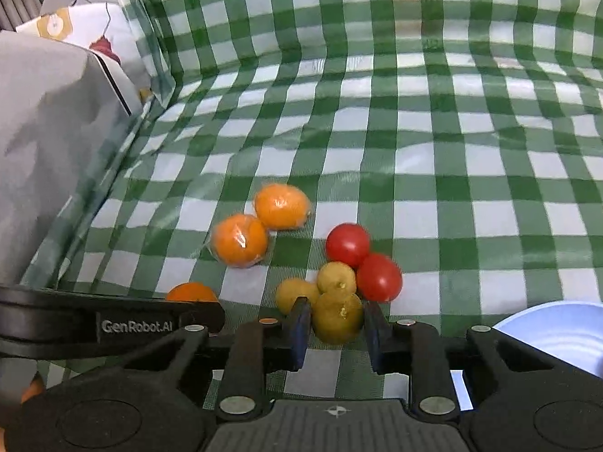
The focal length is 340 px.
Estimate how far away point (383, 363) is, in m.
0.094
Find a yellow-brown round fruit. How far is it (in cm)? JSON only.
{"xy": [334, 276], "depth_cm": 21.5}
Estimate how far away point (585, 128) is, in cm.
26.7
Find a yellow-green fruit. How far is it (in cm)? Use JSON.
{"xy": [337, 319], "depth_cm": 13.4}
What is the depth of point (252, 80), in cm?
40.4
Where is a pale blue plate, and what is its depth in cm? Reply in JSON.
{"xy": [586, 335], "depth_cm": 16.2}
